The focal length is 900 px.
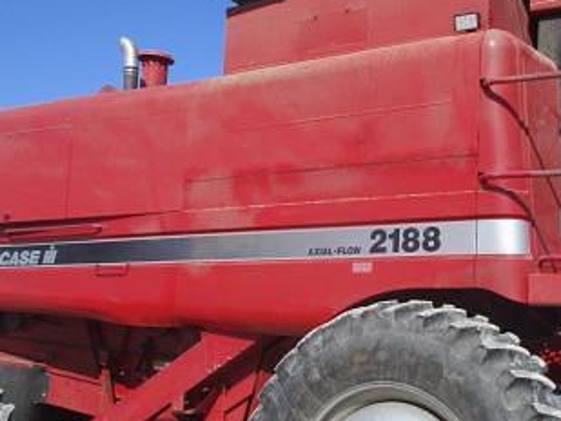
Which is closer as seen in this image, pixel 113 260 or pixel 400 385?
pixel 400 385

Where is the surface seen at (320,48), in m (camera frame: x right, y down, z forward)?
(0.26, -1.03, 5.82)

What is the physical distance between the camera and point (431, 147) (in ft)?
15.4

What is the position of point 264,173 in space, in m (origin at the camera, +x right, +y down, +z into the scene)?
(-0.09, -0.22, 5.35)

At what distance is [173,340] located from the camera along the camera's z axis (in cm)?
619

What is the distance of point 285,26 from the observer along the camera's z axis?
19.9 ft

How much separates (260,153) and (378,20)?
1.12 meters

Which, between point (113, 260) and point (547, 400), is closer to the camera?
point (547, 400)

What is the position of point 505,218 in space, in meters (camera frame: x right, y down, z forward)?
(1.10, 0.04, 4.32)

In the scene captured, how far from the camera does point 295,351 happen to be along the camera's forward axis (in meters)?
4.49

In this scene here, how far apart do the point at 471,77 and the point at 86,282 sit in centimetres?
298

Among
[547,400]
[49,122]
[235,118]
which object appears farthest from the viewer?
[49,122]

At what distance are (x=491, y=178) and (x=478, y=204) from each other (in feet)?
0.46

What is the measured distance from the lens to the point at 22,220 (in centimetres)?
674

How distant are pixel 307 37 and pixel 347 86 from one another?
937mm

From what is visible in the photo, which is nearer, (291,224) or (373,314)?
(373,314)

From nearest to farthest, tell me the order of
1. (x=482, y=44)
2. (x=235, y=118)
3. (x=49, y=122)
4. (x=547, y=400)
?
(x=547, y=400) → (x=482, y=44) → (x=235, y=118) → (x=49, y=122)

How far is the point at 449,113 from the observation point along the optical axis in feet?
15.3

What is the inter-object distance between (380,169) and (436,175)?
1.15ft

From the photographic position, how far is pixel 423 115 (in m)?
4.75

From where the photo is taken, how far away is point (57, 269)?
640 cm

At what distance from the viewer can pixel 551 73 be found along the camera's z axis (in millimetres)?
4277

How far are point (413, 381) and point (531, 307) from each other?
1072 millimetres
